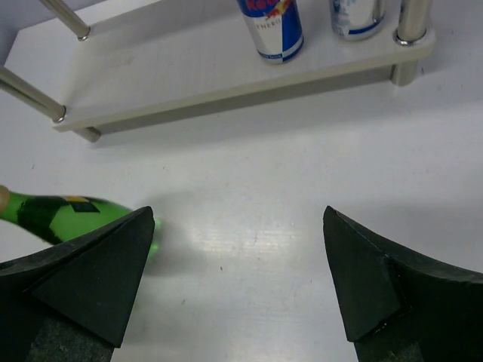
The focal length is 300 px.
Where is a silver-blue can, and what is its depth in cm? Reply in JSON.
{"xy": [358, 19], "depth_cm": 28.1}
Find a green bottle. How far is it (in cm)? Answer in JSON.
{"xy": [57, 219], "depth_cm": 26.9}
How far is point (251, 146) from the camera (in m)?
0.376
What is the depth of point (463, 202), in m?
0.274
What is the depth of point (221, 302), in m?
0.318
